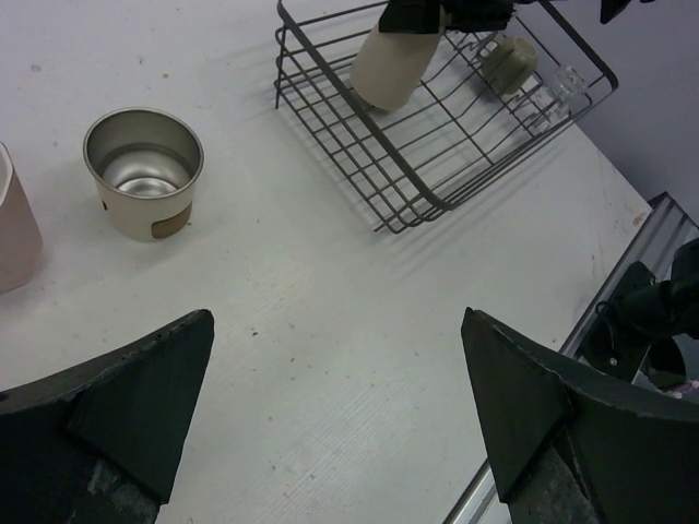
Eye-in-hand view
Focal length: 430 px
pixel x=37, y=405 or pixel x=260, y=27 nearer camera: pixel x=37, y=405
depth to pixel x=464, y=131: 56 centimeters
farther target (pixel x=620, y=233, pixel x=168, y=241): pixel x=620, y=233
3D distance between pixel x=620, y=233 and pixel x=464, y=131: 29 centimeters
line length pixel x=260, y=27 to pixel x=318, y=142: 17 centimeters
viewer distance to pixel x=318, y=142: 46 centimeters
